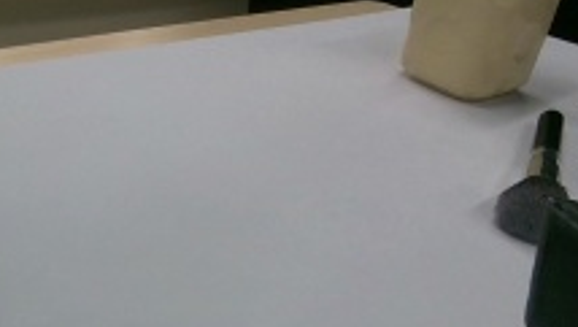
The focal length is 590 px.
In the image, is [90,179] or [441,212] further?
[441,212]

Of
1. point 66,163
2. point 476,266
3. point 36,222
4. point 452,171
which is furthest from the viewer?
point 452,171

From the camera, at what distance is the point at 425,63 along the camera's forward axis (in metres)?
0.480

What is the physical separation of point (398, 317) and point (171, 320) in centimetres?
9.3

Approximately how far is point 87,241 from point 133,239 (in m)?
0.021

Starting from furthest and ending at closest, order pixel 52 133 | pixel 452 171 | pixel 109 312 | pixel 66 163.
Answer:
1. pixel 452 171
2. pixel 52 133
3. pixel 66 163
4. pixel 109 312

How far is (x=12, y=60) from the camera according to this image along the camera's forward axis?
1.560 feet

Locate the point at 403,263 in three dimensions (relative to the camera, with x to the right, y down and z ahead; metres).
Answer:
(0.051, 0.046, 0.279)

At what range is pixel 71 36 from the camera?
5.333ft

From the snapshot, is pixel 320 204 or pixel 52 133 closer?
pixel 320 204

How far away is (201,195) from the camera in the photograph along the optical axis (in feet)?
0.989

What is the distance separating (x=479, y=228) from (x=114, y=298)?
0.190m

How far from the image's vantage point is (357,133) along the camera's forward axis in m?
0.394

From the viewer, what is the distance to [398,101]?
1.490ft

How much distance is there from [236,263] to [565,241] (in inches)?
7.09

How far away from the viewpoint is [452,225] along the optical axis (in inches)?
12.41

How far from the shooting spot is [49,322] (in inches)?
8.21

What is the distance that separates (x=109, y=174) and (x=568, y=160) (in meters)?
0.290

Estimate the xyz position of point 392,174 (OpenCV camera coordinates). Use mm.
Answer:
(59, 7, 354)

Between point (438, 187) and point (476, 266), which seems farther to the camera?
point (438, 187)

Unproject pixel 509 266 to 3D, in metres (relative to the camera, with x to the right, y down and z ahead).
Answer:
(0.102, 0.049, 0.292)

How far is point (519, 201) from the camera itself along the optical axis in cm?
31.1

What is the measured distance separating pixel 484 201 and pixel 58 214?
9.04 inches
